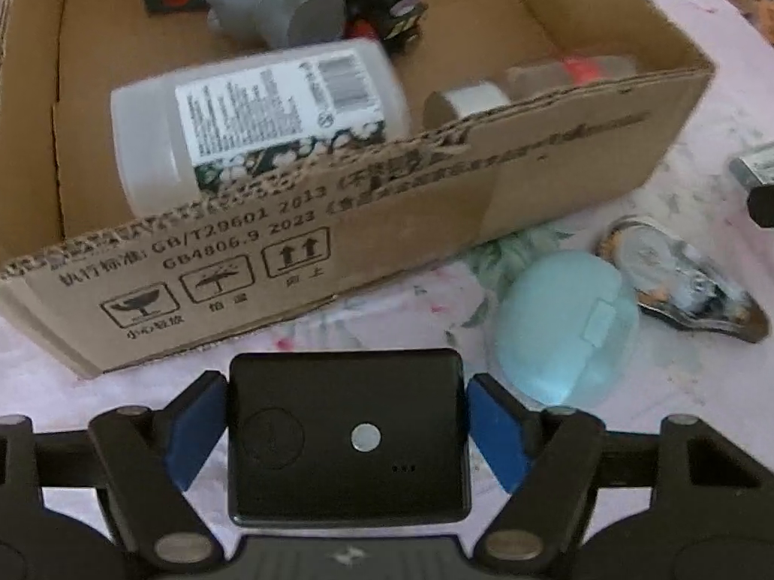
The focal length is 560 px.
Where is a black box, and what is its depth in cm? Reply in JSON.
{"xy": [348, 437], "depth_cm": 13.7}
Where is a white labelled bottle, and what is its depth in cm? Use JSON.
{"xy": [258, 122], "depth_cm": 14.5}
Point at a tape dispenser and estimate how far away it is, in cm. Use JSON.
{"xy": [686, 283], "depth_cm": 19.6}
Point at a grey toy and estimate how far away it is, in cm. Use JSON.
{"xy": [273, 2], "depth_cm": 20.6}
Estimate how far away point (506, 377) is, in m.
0.178
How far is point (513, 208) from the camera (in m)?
0.188
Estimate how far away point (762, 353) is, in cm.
18.9
